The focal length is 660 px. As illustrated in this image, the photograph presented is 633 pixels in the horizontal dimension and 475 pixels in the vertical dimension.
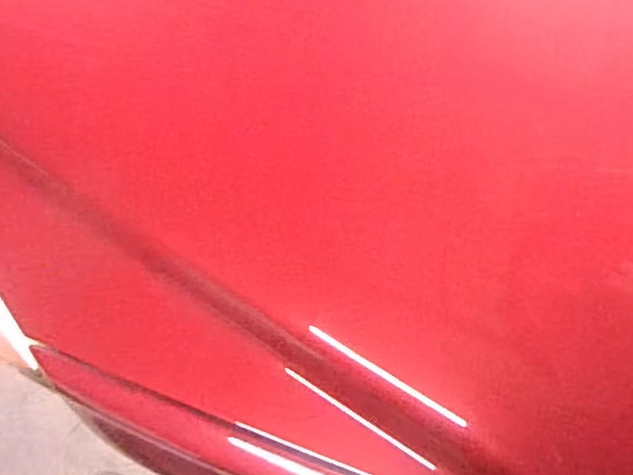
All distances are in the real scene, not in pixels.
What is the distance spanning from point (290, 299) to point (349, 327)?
7.2 centimetres

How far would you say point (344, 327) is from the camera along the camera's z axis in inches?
27.14

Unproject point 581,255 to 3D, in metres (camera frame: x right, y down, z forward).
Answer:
(0.301, 0.021, 0.733)

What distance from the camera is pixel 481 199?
0.756 metres

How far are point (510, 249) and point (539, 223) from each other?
0.148 ft

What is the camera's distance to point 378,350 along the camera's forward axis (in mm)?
697

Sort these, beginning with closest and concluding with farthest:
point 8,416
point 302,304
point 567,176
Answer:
point 302,304
point 567,176
point 8,416

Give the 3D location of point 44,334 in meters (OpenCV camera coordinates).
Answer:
(-0.211, 0.076, 0.514)

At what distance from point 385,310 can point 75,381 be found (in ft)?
1.091

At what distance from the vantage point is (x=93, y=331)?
526mm

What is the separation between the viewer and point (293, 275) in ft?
2.214

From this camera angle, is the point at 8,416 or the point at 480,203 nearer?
the point at 480,203

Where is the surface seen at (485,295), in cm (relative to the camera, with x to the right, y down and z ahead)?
(19.3, 6.7, 74.0)

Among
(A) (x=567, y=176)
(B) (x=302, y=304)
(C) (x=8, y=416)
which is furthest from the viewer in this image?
(C) (x=8, y=416)

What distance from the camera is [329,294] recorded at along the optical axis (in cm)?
69.6

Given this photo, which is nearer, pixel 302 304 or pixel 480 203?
pixel 302 304

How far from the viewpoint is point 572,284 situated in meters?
0.730

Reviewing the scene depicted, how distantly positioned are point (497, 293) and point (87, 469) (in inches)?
44.18

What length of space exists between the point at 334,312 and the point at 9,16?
0.609 meters

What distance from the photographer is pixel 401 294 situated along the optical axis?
28.63 inches

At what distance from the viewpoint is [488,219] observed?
2.469ft

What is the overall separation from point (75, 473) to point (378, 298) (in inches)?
41.83
